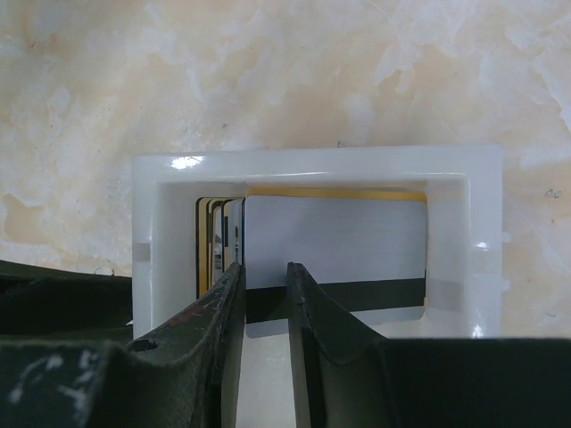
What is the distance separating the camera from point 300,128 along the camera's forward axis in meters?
0.202

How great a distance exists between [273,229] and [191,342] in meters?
0.077

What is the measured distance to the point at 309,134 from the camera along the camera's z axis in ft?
0.661

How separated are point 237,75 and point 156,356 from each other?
0.174m

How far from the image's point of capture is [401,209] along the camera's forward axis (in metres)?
0.166

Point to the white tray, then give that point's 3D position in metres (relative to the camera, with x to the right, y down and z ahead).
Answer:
(168,169), at (-0.041, -0.015, 0.134)

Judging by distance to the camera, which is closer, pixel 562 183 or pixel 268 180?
pixel 268 180

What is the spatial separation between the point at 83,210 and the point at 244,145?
107 millimetres

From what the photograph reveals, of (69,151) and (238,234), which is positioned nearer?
(238,234)

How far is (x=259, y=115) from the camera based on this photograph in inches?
8.14

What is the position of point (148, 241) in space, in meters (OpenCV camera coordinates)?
(-0.048, 0.010, 0.135)

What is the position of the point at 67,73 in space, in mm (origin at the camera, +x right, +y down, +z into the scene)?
(-132, -85, 230)

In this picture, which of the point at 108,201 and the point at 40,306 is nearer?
the point at 40,306

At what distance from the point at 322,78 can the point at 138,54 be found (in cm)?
10.8

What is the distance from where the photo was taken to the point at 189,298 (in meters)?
0.145

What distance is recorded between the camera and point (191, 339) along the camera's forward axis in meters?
0.077

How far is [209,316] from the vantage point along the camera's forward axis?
0.092 m

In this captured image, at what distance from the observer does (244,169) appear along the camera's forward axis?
13.0cm
